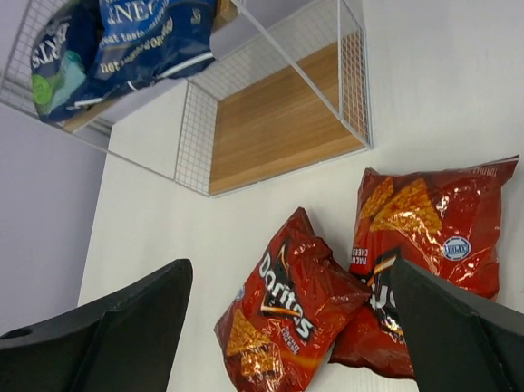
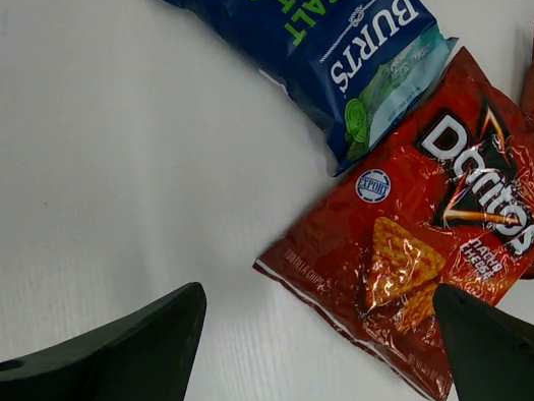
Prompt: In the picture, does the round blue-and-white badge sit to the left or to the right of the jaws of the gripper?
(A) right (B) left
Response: A

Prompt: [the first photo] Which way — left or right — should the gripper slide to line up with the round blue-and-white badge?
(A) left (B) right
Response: B

